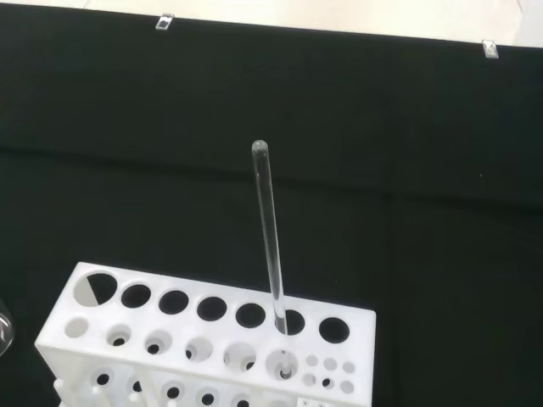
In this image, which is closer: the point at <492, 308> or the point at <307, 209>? The point at <492, 308>.
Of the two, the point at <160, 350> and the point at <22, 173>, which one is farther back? The point at <22, 173> is further away.
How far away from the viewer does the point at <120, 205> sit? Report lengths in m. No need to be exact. It's roughly 0.55 m from the lens.
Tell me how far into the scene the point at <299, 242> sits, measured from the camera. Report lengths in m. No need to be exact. Its depth is about 0.52 m.
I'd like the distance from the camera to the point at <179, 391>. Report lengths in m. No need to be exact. Its depth is about 0.42 m.
